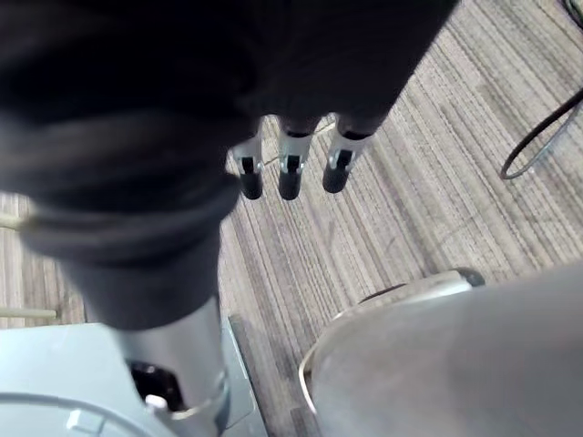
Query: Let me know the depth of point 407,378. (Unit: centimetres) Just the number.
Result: 16.1
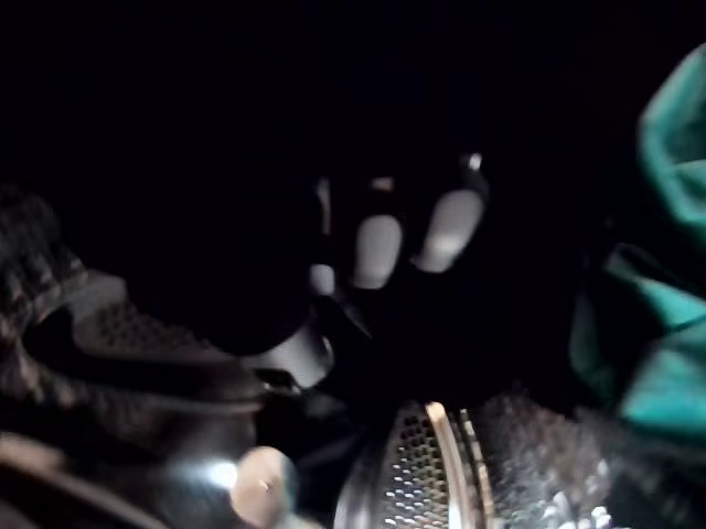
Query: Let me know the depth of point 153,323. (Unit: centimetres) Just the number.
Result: 9.4
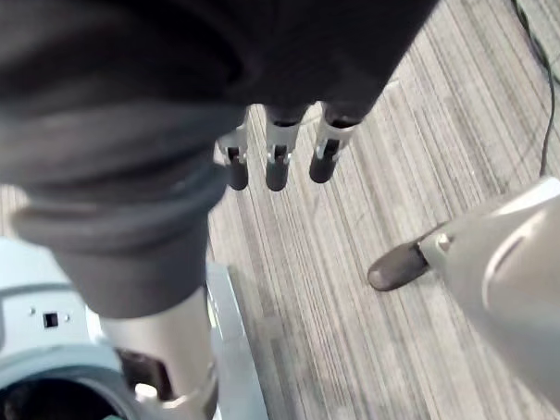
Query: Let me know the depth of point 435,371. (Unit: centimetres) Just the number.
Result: 50.5
